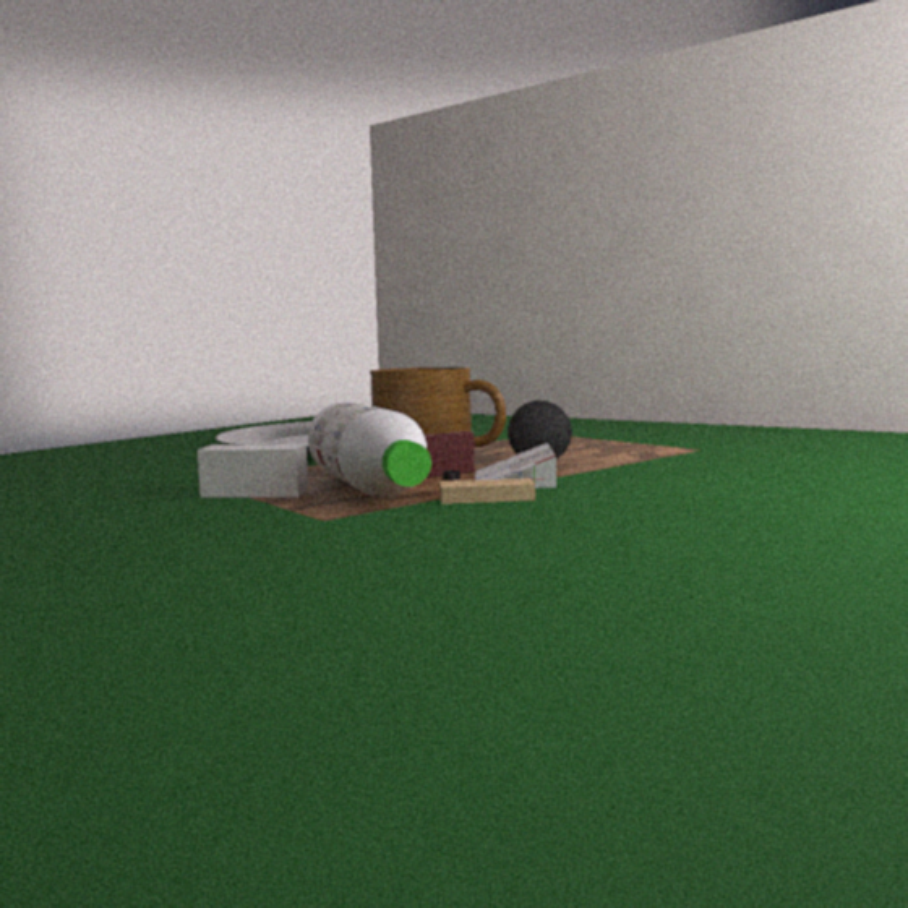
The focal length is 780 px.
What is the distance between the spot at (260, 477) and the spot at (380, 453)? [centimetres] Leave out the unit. 10.5
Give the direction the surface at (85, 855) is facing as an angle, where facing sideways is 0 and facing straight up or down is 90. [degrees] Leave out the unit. 90
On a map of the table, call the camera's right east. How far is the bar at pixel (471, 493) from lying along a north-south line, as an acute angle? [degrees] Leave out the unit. 86
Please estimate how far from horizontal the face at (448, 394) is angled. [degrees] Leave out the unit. 90
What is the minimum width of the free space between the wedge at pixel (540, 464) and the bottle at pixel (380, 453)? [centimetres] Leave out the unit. 4.5
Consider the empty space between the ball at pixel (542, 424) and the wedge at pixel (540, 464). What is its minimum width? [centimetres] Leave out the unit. 0.5
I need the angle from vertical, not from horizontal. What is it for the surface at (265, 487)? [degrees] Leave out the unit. 0
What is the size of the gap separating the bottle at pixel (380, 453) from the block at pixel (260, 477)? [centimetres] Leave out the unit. 1.3
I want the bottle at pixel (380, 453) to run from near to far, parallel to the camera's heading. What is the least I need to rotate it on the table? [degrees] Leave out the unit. 23
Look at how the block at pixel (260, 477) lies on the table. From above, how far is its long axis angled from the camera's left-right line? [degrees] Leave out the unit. 6
